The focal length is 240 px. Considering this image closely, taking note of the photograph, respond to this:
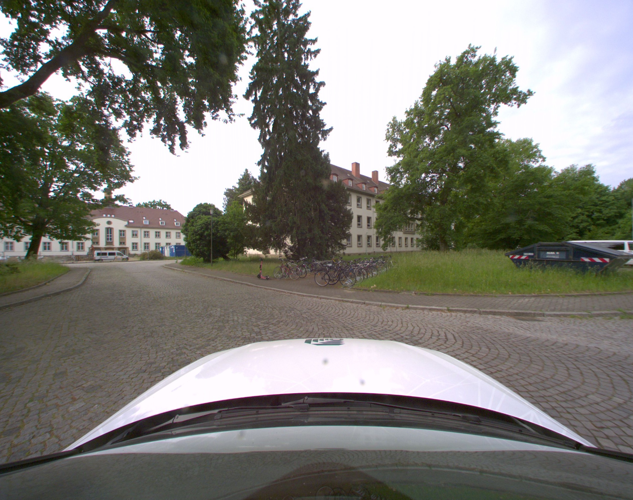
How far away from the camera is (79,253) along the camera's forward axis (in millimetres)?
65089

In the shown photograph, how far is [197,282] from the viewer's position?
509 inches

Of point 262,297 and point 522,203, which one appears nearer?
point 262,297

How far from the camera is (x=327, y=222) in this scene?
2336 cm

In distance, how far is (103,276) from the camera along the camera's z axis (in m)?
17.7

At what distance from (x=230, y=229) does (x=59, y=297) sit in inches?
719

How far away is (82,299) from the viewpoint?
875 centimetres

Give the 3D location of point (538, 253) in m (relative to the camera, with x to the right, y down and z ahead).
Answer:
(9.50, 0.22, 10.33)

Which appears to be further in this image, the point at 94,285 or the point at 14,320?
the point at 94,285

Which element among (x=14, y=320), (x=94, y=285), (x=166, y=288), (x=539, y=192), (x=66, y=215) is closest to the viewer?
(x=14, y=320)

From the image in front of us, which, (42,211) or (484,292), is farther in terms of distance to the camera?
(42,211)

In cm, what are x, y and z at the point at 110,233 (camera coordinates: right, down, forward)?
(-6212, -437, 6971)

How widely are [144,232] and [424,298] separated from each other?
9014 cm

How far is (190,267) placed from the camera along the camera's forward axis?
967 inches

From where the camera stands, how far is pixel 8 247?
2249 inches

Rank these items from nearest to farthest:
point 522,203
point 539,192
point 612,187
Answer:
1. point 522,203
2. point 539,192
3. point 612,187

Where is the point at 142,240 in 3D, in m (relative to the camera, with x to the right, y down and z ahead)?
(-56.44, -2.62, 74.66)

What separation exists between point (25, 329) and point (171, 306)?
273cm

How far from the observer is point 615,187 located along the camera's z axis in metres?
70.5

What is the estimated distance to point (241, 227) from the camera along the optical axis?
1010 inches

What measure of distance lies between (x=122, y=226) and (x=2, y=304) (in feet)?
266

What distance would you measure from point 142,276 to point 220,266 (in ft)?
18.6

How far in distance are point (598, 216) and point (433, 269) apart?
3635 inches
